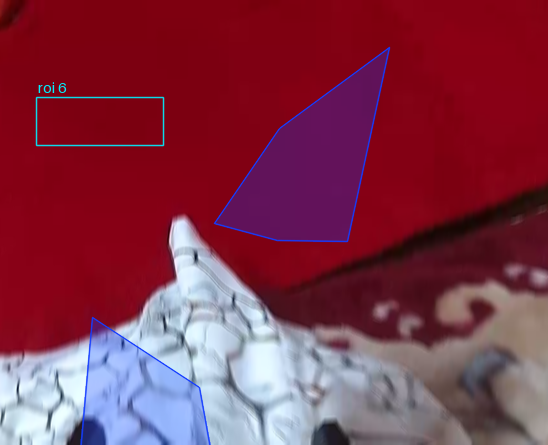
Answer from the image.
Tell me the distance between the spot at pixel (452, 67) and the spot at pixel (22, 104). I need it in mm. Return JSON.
{"value_mm": 498}
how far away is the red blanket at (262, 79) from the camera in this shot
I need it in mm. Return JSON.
{"value_mm": 369}
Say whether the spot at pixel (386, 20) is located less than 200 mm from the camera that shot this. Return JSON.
{"value": false}
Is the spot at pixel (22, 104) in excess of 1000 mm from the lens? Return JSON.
{"value": false}
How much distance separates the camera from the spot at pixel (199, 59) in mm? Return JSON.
{"value_mm": 381}
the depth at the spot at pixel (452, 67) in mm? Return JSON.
{"value_mm": 328}
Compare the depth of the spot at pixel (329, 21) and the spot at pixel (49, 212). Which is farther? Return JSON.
{"value": "spot at pixel (49, 212)"}
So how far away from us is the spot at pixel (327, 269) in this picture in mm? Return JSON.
{"value_mm": 353}
